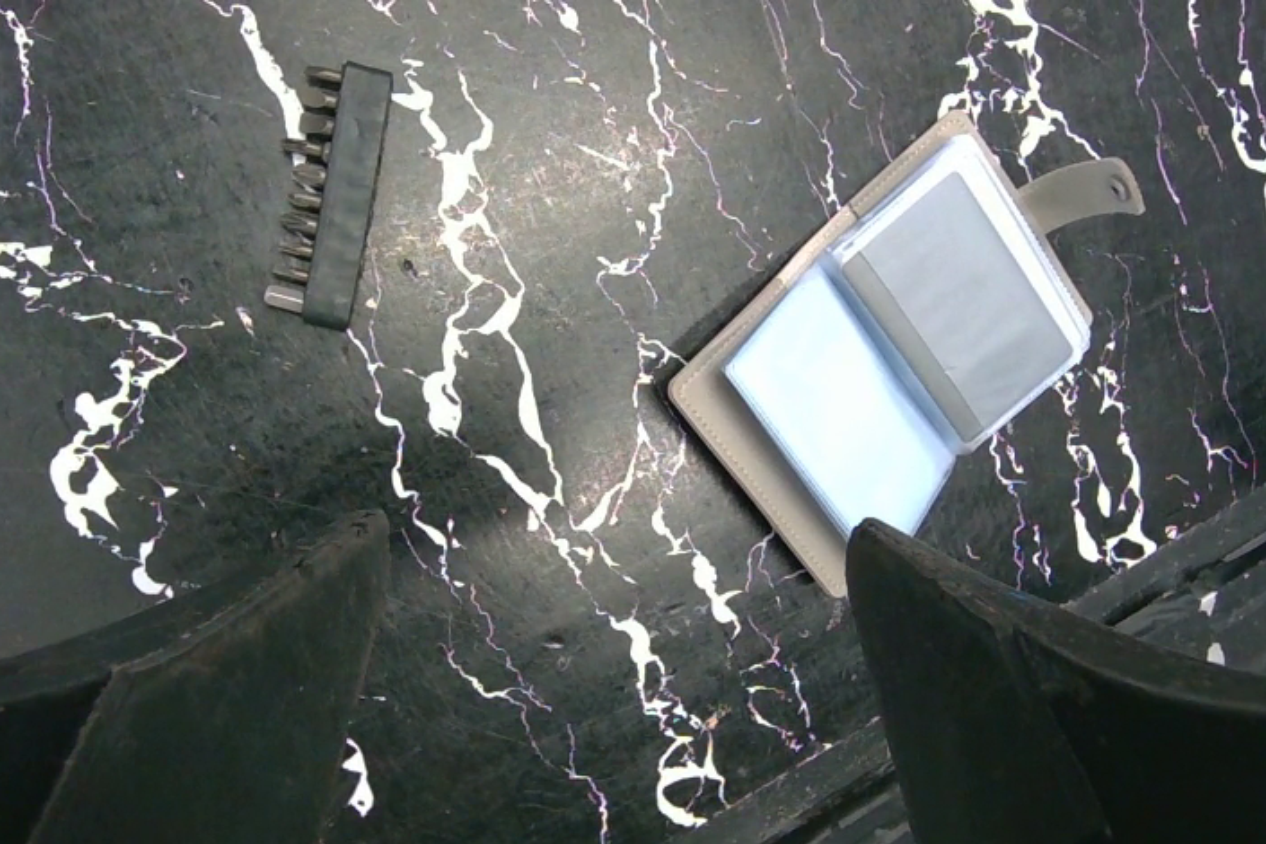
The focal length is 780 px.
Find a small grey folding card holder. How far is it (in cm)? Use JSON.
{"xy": [758, 453], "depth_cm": 26.3}
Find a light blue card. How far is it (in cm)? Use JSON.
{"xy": [843, 415], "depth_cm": 26.7}
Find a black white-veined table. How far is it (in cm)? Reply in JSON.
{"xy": [564, 270], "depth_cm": 25.8}
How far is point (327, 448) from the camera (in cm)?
24.4
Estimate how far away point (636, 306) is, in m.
0.27
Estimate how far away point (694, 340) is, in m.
0.27
